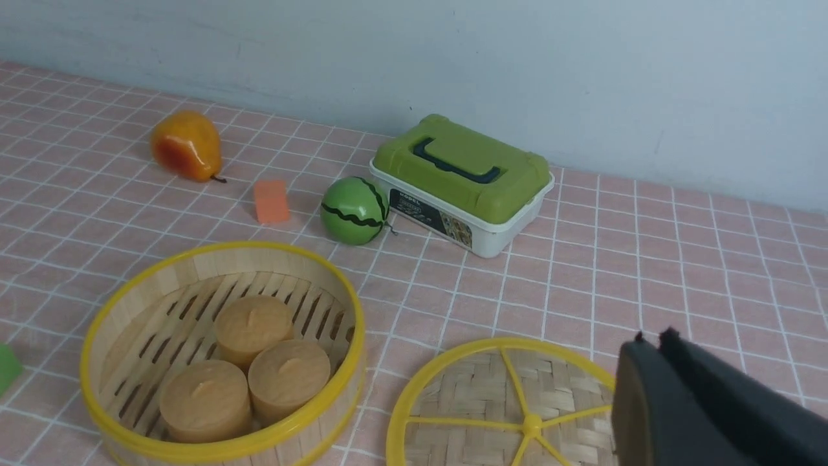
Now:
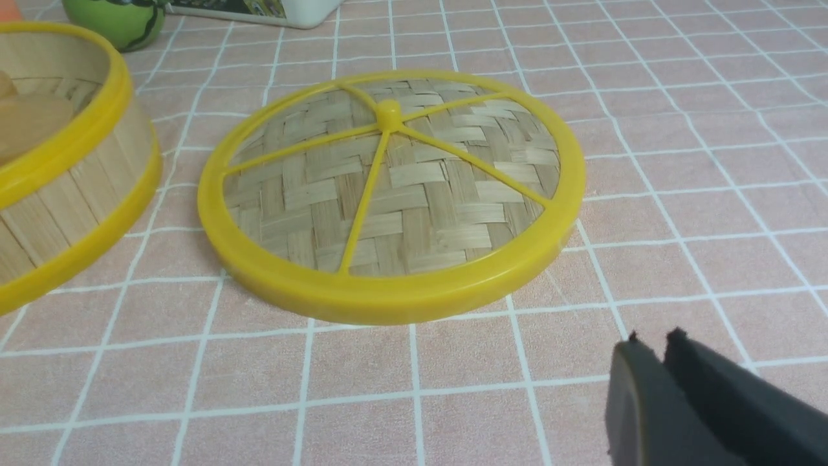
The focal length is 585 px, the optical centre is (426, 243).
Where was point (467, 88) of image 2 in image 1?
[595, 389]
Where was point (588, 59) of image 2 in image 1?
hidden
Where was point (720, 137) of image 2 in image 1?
out of view
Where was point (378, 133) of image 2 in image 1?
[521, 433]
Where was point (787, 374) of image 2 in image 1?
out of view
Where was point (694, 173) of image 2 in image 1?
out of view
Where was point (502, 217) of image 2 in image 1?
out of view
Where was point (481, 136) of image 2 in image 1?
[595, 458]
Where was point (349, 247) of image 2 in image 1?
out of view
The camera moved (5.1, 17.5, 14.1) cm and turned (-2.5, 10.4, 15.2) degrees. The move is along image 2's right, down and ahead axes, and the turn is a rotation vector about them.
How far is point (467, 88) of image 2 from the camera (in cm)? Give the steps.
In image 1: (595, 389)
Lens distortion: small
With the camera's turn undone = (595, 389) rotated by (2.5, -10.4, -15.2) degrees = (512, 324)
Shift in y = 324 - 88 = 236 px
Pixels from centre = 324 - 243 = 81 px
Depth = (focal length × move down - pixels from centre × move ahead) / shift = (585 × 17.5 - 81 × 14.1) / 236 = (10237.5 - 1142.1) / 236 = 9095.4 / 236 = 38.5 cm
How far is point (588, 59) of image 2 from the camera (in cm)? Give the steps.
In image 1: hidden, so can't triangulate
Depth ≈ 45.6 cm
